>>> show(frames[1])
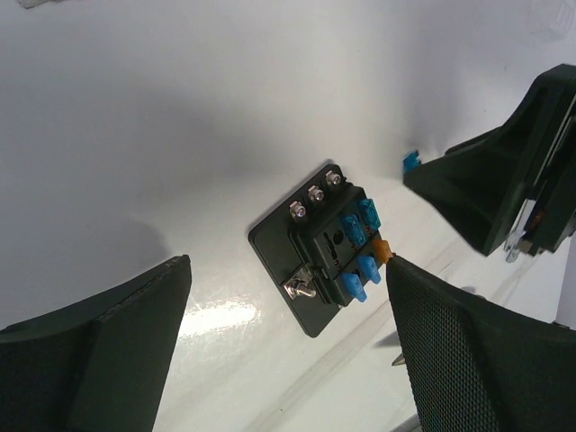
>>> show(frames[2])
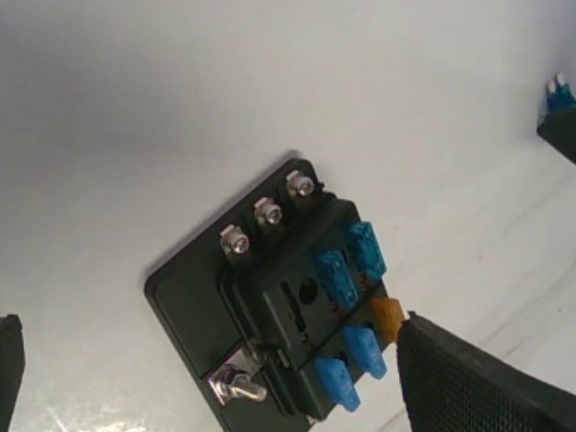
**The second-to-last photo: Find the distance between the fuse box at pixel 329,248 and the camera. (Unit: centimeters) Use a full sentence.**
The scene depth at the fuse box at pixel 329,248 is 18.8 cm.

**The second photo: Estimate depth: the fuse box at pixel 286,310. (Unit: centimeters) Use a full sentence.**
The depth of the fuse box at pixel 286,310 is 19.3 cm.

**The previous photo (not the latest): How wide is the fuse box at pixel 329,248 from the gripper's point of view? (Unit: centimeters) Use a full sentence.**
A grasp on the fuse box at pixel 329,248 requires a jaw opening of about 7.0 cm.

